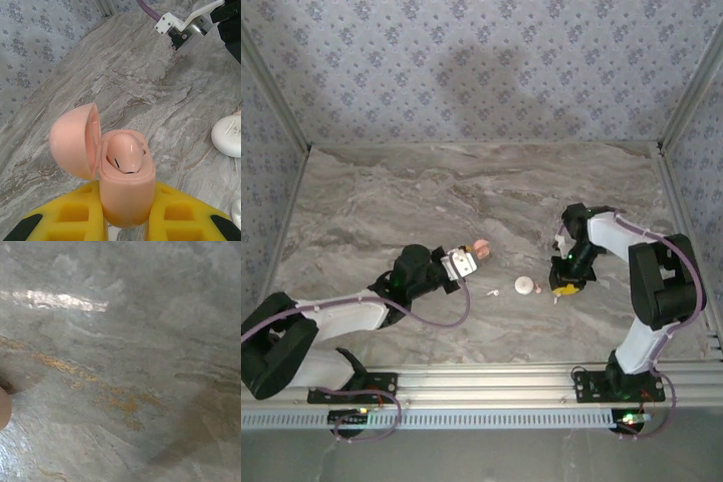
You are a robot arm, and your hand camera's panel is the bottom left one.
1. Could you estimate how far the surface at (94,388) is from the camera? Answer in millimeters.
~96 millimeters
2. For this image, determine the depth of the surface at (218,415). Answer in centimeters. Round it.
~9 centimeters
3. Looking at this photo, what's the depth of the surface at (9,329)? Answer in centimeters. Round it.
~9 centimeters
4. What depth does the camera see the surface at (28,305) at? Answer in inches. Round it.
~3 inches
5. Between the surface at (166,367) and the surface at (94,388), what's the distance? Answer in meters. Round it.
~0.02 meters
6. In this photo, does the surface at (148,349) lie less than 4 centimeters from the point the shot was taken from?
No
